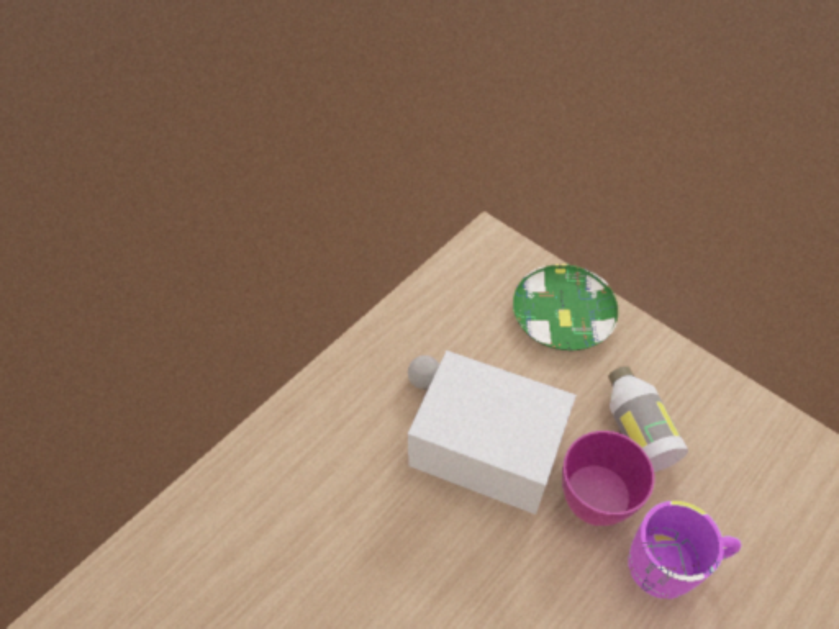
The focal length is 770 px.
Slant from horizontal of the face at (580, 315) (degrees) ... 0°
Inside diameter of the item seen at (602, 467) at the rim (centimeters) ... 9.4 centimetres
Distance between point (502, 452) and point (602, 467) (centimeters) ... 15.1 centimetres
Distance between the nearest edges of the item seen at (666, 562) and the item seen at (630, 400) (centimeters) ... 6.5 centimetres
